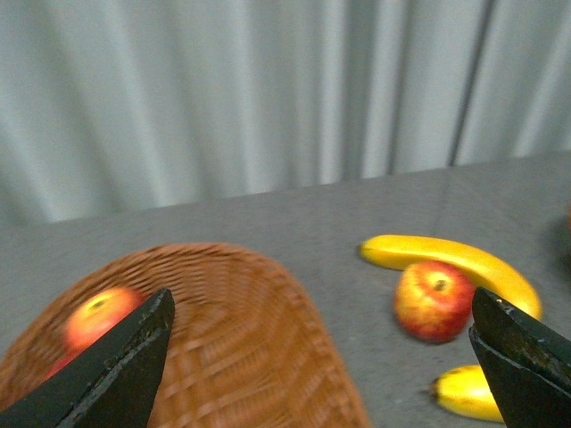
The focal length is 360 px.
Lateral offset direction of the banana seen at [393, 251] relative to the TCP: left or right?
right

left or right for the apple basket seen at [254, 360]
left

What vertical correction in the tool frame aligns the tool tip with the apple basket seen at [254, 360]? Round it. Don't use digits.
down by eight inches

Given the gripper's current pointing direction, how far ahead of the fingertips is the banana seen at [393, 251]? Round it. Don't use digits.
ten inches

